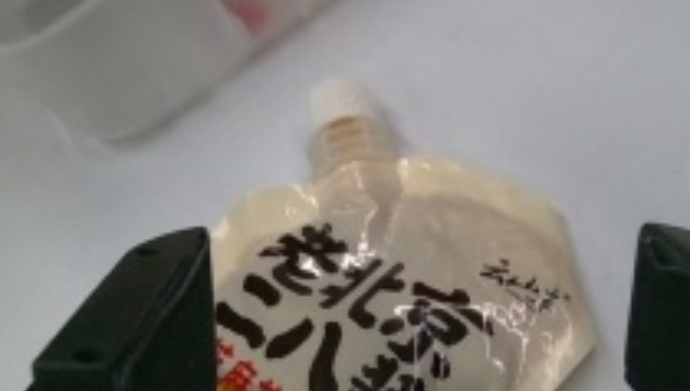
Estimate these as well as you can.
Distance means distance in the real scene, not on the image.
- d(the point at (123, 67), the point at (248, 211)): 6 centimeters
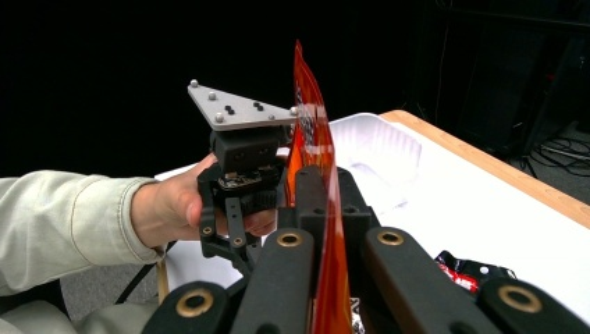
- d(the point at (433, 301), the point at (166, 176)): 56 centimeters
